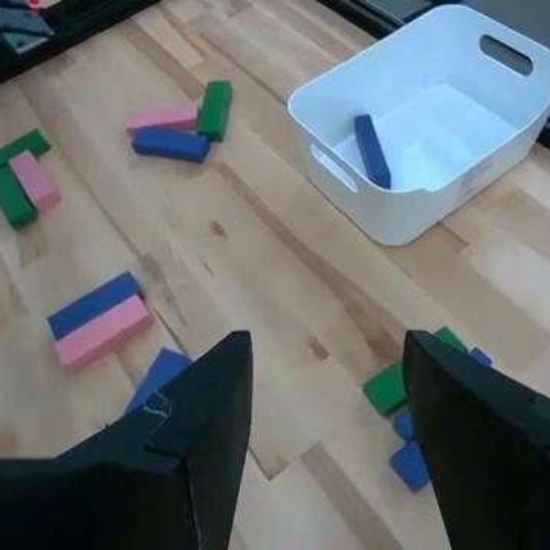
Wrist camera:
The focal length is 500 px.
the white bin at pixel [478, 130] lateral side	right
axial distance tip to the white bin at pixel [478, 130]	37.8 centimetres
